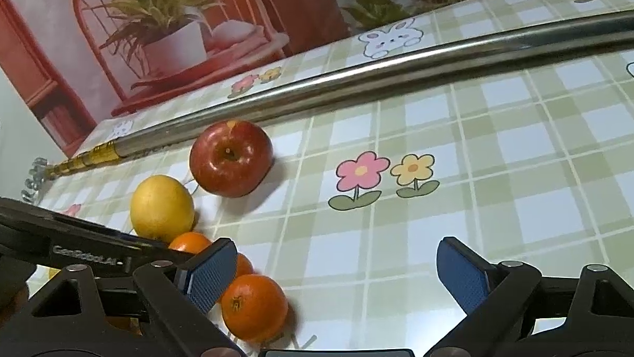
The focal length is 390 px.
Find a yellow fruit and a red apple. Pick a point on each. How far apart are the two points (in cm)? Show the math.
Yellow fruit: at (161, 202), depth ~ 27.7 cm
Red apple: at (230, 157), depth ~ 29.3 cm
Gap in the image plane ~ 6.3 cm
Depth gap = 29.3 - 27.7 = 1.6 cm
Total distance = sqrt(gap in the image plane**2 + depth gap**2) = sqrt(6.3**2 + 1.6**2) = 6.5 cm
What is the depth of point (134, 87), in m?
0.78
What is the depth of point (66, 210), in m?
0.44
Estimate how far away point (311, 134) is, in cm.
34.6
